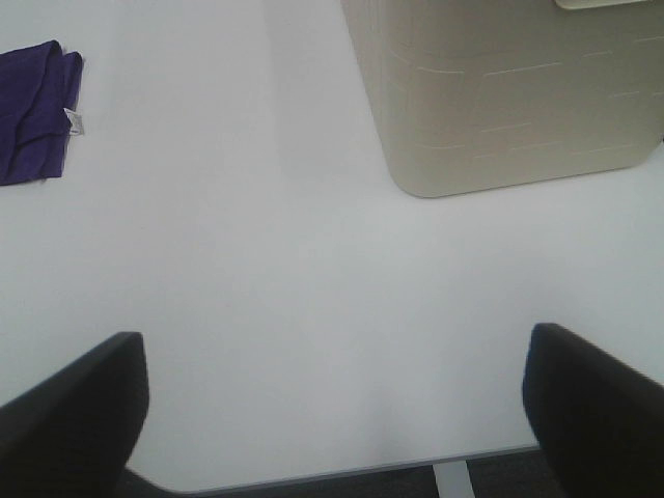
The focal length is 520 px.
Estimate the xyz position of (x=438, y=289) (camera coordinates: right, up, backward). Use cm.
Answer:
(7.6, -4.2, -37.2)

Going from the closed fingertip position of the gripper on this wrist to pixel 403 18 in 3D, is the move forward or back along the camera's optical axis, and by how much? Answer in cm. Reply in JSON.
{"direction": "forward", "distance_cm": 16.1}

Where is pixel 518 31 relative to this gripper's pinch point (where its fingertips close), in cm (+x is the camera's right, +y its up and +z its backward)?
(9.8, 13.6, -15.5)

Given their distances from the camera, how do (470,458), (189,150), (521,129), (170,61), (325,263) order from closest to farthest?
(470,458)
(521,129)
(325,263)
(189,150)
(170,61)

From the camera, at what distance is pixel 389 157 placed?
1.359 feet

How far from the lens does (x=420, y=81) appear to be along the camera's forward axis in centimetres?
30.6

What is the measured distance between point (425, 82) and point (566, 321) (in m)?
0.188

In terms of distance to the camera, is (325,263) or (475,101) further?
(325,263)

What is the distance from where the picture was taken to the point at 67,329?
36.9cm

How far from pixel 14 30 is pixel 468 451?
23.82 inches

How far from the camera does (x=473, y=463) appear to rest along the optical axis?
1.021 feet

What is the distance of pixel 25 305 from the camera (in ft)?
1.251

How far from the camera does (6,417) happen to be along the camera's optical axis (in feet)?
0.269

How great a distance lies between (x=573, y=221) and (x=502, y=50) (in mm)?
172

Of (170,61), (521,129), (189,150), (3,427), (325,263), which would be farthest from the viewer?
(170,61)

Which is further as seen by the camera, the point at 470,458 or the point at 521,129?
the point at 521,129

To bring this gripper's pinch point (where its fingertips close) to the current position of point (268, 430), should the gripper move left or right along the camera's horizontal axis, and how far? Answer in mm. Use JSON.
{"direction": "left", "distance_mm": 40}

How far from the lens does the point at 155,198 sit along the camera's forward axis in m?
0.430

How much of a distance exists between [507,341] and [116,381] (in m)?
0.297

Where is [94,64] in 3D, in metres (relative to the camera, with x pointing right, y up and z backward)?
(-0.239, 0.168, -0.528)

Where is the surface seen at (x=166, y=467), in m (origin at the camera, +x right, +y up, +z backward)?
(-0.100, -0.143, -0.316)

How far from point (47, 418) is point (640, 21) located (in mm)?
322

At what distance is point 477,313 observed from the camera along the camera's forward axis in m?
0.361

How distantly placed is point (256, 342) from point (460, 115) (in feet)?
0.661

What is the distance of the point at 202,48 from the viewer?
53.6cm

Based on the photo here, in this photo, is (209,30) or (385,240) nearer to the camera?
(385,240)

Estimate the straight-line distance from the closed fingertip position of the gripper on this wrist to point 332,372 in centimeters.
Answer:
23.1
